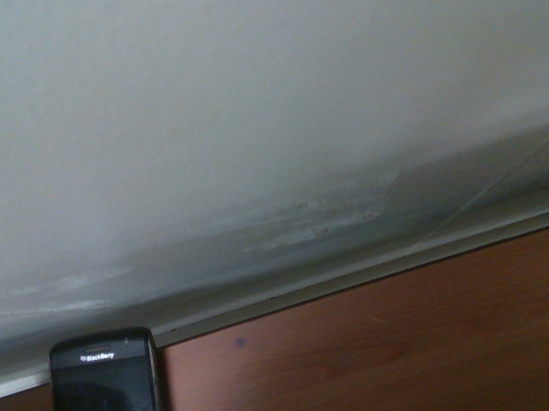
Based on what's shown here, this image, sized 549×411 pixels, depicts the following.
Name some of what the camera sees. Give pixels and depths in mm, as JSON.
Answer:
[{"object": "black BlackBerry phone", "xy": [107, 382], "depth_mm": 318}]

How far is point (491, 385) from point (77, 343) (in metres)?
0.219

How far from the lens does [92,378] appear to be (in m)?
0.319

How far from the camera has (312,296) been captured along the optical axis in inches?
13.06

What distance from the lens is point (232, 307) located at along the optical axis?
13.31 inches

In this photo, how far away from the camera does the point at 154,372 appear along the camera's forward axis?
31.9 cm

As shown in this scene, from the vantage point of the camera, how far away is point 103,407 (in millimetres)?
317

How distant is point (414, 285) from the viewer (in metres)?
0.321

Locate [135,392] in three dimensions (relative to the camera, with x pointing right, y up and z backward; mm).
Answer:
(-73, -98, -317)

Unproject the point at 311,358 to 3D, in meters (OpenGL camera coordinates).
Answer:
(0.020, -0.082, -0.323)

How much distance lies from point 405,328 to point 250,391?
8.9 centimetres

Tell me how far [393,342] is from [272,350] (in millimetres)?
65

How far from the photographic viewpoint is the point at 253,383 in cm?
32.5

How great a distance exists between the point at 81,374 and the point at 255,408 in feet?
0.309

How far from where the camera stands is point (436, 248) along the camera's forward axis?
1.074 feet
